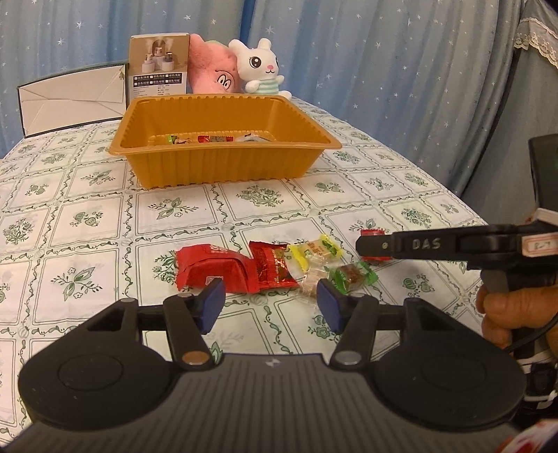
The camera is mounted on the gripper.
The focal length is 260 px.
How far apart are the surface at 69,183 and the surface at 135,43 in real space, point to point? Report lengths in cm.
I'd say 34.6 cm.
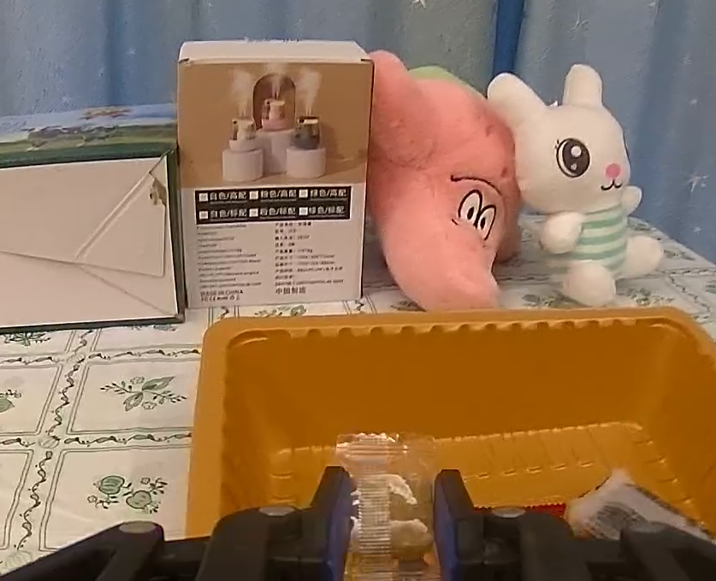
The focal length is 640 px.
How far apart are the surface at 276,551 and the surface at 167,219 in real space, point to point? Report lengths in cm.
I'd say 35.4 cm.
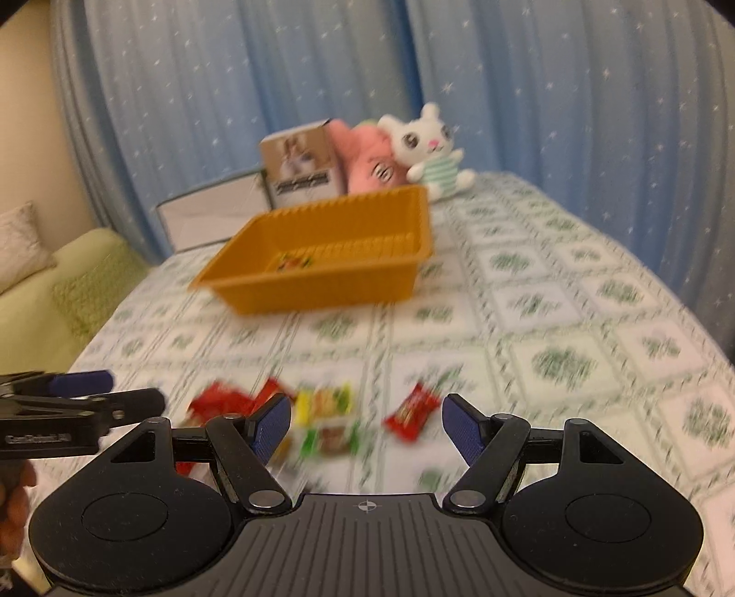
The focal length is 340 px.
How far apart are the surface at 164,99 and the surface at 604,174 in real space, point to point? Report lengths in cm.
I'd say 140.6 cm.
